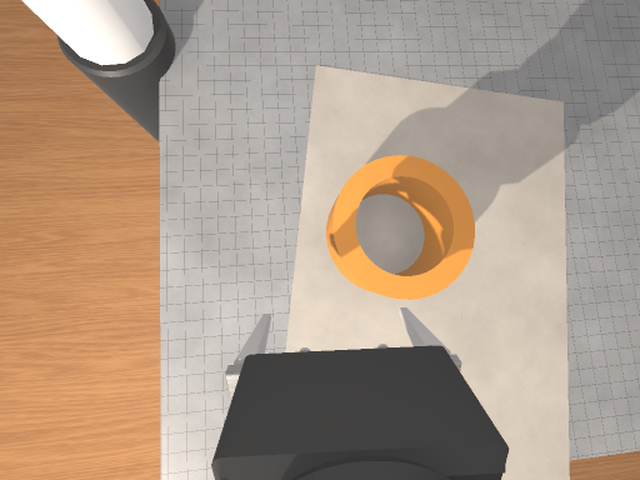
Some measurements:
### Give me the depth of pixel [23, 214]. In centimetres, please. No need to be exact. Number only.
95

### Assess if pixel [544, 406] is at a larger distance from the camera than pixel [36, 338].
No

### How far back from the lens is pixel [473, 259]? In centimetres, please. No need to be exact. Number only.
25

